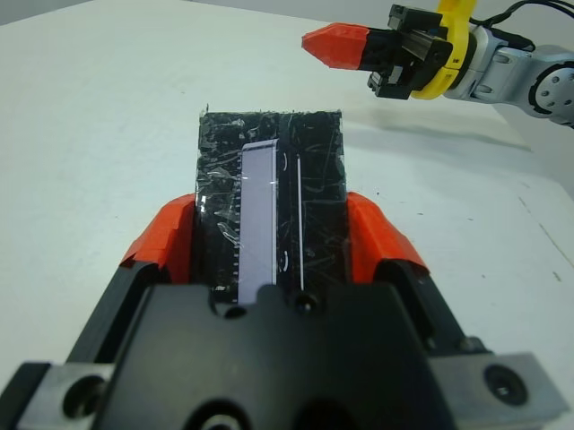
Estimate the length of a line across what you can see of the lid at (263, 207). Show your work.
Actual span: about 6.1 cm
Endpoints: (197, 207), (346, 207)
Span in the image = 346 - 197 = 149 px
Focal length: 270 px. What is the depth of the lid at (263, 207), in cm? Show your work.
Distance from the camera = focal length * actual span / span in the image = 270 * 6.1 / 149 = 11.1 cm
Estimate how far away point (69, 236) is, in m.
0.149
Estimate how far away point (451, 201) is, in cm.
20.1
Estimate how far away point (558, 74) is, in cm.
20.7
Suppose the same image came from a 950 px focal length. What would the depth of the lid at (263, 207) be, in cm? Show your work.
Distance from the camera = focal length * actual span / span in the image = 950 * 6.1 / 149 = 38.9 cm
